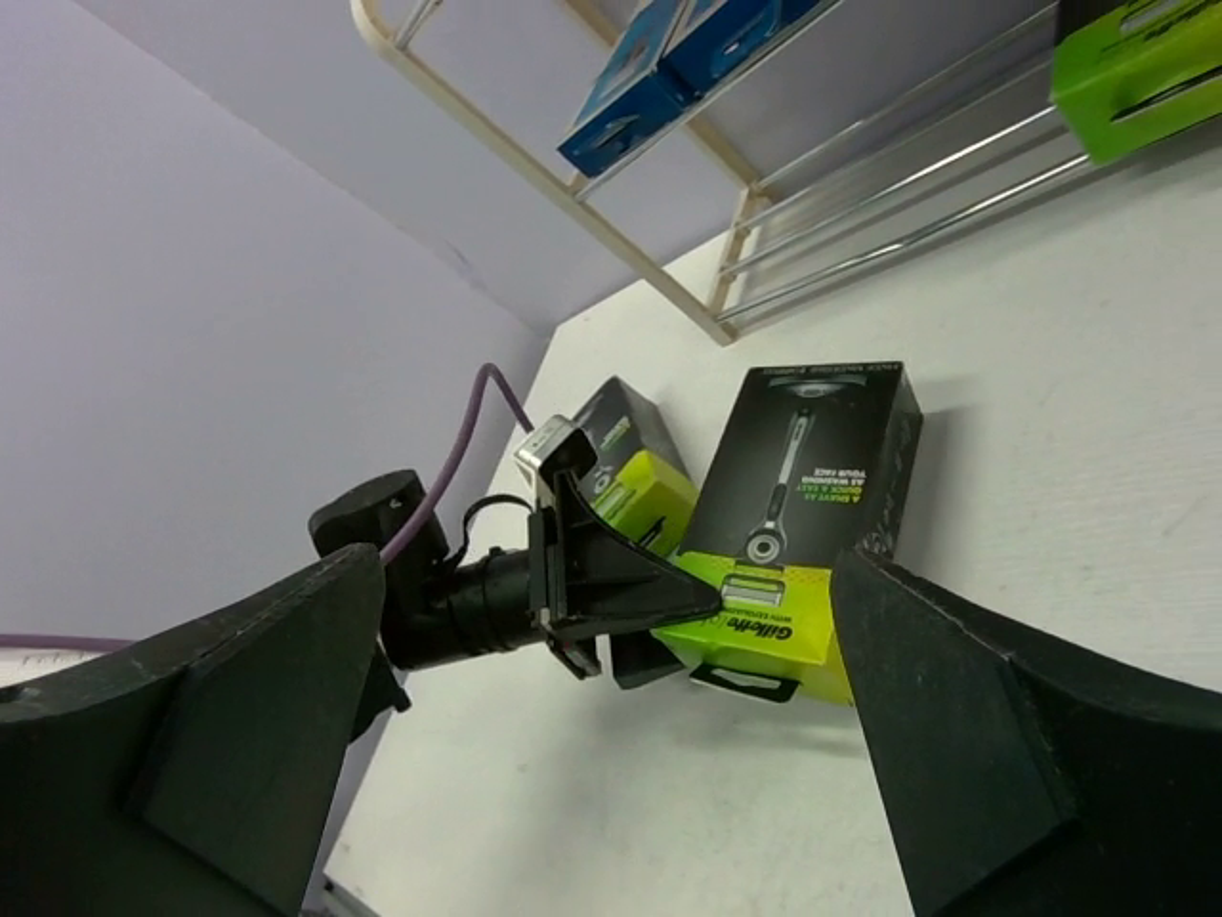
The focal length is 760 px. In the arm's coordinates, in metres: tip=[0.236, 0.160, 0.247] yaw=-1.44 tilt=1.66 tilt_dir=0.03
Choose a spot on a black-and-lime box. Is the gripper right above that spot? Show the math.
Black-and-lime box: pixel (638, 486)
Where the gripper would land: (1143, 868)
Offset right in the picture ≈ -0.186 m
Offset up in the picture ≈ 0.297 m
Picture right, in the arm's axes = (cos(yaw), sin(yaw)) = (cos(-1.44), sin(-1.44)) = (0.130, -0.991)
Picture up, in the arm's axes = (-sin(yaw), cos(yaw)) = (0.991, 0.130)
Move = offset right × picture right + offset up × picture up = -0.186 × (0.130, -0.991) + 0.297 × (0.991, 0.130) = (0.270, 0.223) m
Goal = tip + move = (0.236, 0.160) + (0.270, 0.223) = (0.506, 0.383) m
Distance to move = √(0.270² + 0.223²) = 0.350 m
Lined up (within 0.02 m)? 0.350 ≥ 0.02, so no
